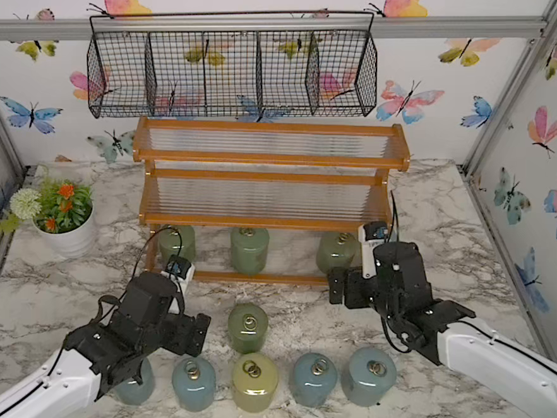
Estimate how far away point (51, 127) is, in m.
1.175
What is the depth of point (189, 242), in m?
0.989
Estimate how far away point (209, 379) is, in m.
0.823
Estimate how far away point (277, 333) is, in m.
0.950
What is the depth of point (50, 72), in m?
1.041
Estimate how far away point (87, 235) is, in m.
0.996
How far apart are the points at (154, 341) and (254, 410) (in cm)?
28.7
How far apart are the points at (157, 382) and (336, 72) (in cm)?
72.4
